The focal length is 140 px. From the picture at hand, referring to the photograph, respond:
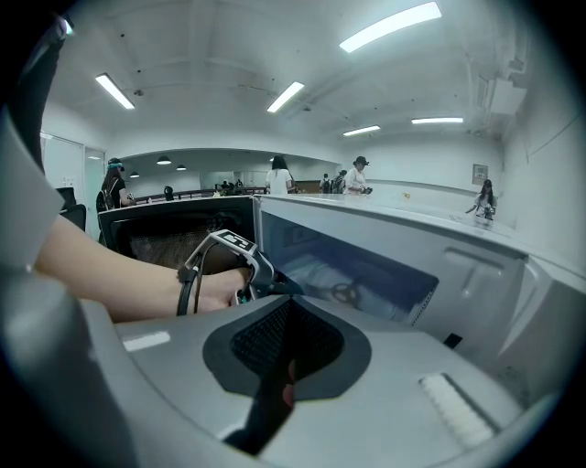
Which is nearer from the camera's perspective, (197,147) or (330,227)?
(330,227)

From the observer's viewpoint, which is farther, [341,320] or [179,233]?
[179,233]

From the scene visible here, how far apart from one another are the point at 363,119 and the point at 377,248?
5.538 m

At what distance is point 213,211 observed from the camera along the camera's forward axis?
0.253m

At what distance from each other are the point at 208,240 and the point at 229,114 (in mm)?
4730

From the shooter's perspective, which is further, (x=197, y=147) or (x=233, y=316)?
(x=197, y=147)

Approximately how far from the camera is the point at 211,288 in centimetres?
14.9

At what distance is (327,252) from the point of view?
0.457 metres

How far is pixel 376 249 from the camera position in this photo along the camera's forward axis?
94 mm

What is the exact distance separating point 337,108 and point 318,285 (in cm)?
494.1

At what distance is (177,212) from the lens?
0.716ft

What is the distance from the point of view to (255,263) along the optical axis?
0.170 meters

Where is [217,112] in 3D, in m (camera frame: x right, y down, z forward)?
(-2.149, -3.291, 2.862)

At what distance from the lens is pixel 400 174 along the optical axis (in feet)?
12.565

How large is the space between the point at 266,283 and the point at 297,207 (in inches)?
4.17

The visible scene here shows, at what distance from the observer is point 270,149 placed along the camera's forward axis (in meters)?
4.134

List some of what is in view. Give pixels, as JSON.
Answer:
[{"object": "small spoked ring", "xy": [345, 293]}, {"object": "glass turntable plate", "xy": [330, 278]}]

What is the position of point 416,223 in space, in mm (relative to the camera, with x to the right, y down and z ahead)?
(74, -4, 68)
